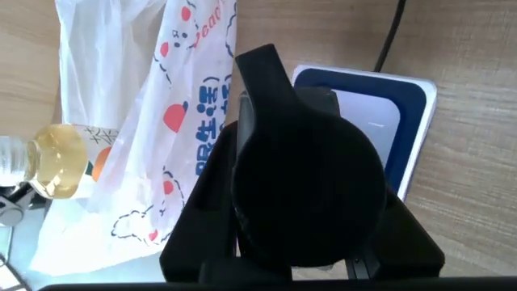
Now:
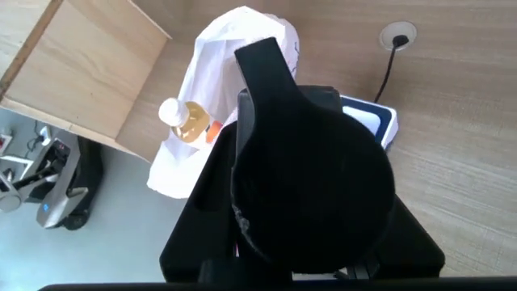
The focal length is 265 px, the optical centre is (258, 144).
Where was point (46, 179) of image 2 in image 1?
hidden
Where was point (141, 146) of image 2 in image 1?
hidden
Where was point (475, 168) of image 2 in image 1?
out of view
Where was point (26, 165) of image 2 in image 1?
hidden
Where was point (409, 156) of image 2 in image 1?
[466, 161]
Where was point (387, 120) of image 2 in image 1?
[417, 108]
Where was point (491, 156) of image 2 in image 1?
out of view
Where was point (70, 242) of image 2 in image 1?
hidden
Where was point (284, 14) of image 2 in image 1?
out of view
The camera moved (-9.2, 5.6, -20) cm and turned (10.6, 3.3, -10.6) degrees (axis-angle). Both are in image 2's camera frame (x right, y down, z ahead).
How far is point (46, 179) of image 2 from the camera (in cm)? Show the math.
In image 1: hidden, so can't triangulate
Depth: about 160.6 cm
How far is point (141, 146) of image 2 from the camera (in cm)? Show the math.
In image 1: hidden, so can't triangulate
Depth: about 66.3 cm
